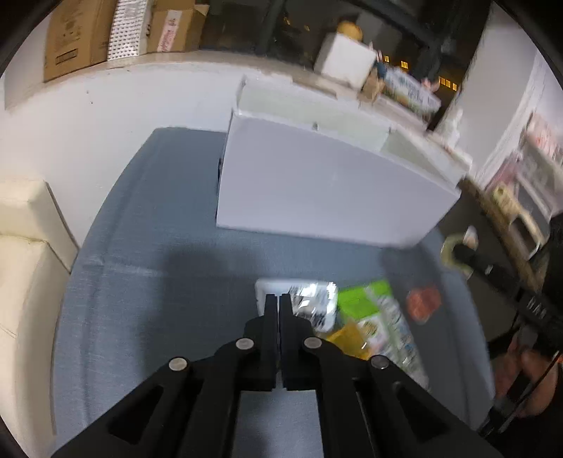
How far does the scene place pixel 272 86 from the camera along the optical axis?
0.869 feet

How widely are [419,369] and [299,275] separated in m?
0.16

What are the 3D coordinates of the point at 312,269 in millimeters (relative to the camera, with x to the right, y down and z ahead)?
(35, 26, 215)

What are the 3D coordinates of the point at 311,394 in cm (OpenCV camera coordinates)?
(2.6, 11.7, 13.9)

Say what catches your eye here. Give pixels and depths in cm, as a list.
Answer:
- table (148, 268): 16.3 cm
- green packet (373, 317): 18.1 cm

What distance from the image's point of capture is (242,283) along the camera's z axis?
184 millimetres

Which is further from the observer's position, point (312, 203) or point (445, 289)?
point (445, 289)

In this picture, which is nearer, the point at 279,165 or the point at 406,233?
the point at 279,165

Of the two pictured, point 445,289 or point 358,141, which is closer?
point 445,289

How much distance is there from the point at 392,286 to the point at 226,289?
7.53 inches

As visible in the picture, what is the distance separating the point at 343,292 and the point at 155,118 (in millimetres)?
414

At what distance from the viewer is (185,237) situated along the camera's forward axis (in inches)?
7.64

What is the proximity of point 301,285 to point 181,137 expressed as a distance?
308 mm

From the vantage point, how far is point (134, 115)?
0.28m

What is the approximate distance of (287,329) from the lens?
8.9 centimetres

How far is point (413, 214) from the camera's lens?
22.6 centimetres

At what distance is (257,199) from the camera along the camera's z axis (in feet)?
0.63

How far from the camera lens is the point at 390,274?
0.802ft
